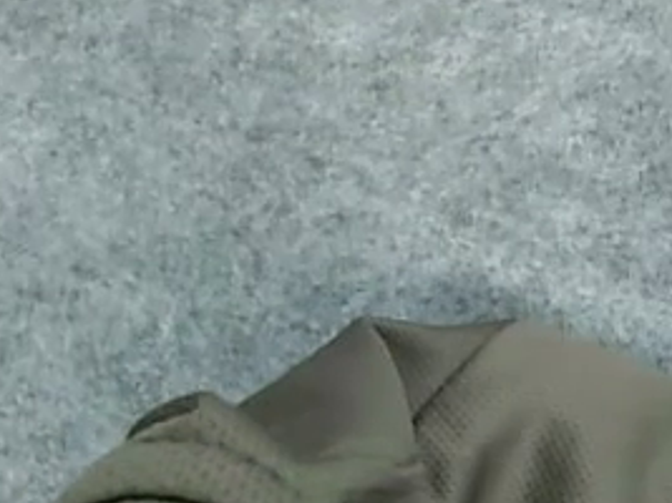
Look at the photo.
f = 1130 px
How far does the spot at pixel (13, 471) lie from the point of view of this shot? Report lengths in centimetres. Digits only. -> 26.4
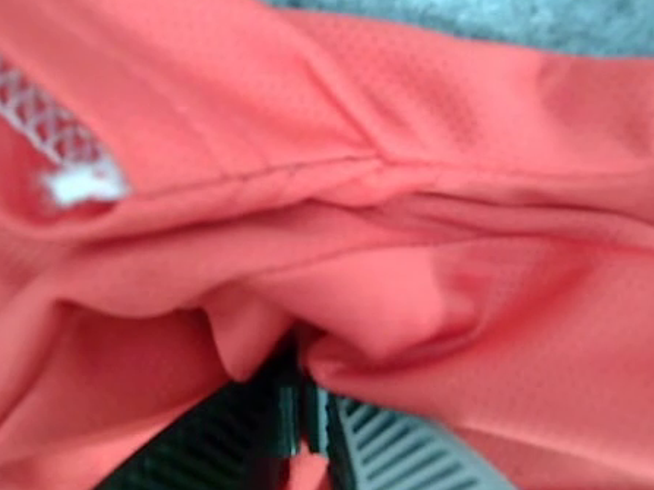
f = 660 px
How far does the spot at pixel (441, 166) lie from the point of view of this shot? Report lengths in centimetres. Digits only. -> 11.3
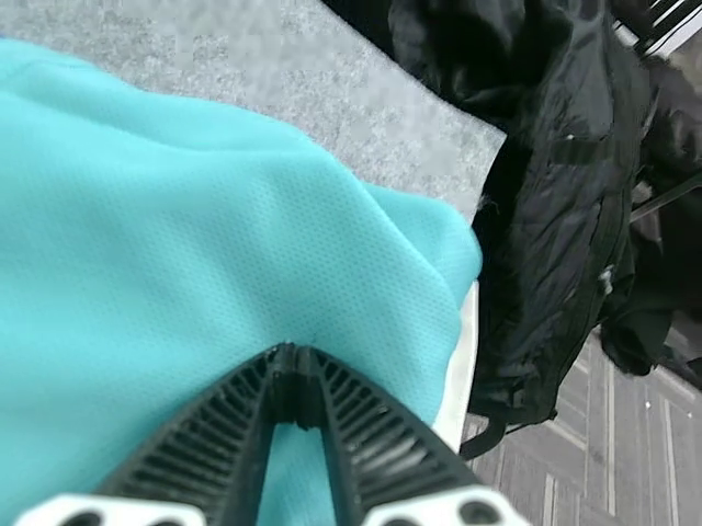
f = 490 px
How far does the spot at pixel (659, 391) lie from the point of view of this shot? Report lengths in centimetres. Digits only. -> 156.8
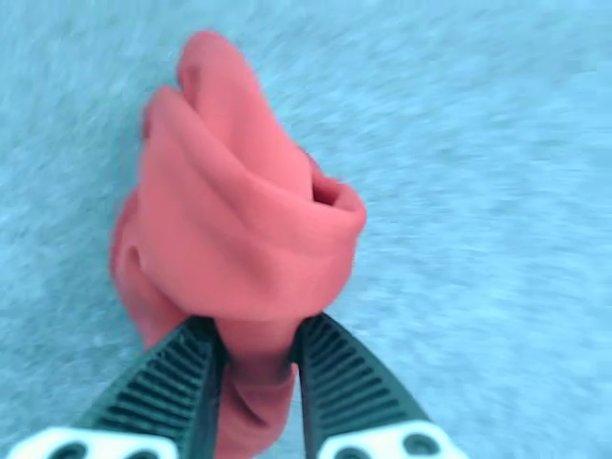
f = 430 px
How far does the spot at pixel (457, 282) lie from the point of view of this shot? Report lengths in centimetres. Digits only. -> 25.9
